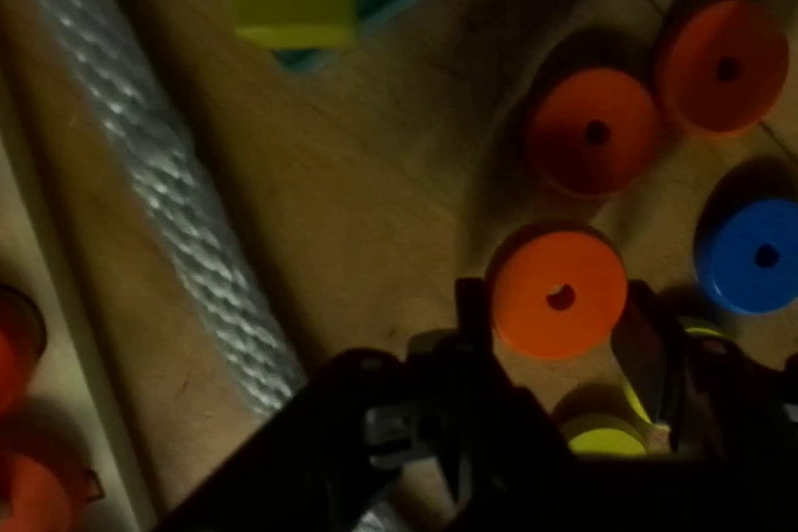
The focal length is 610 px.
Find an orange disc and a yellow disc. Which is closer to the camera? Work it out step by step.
Orange disc: pixel (723, 52), depth ≈ 16.0 cm
Yellow disc: pixel (601, 434), depth ≈ 18.8 cm
Comparison: 16.0 < 18.8
Closer: orange disc
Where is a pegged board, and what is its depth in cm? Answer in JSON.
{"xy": [13, 258], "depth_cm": 15.4}
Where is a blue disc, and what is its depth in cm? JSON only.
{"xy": [760, 250], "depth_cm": 17.9}
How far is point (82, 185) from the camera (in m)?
0.164
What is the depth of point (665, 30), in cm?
16.6
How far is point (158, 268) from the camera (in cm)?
17.1
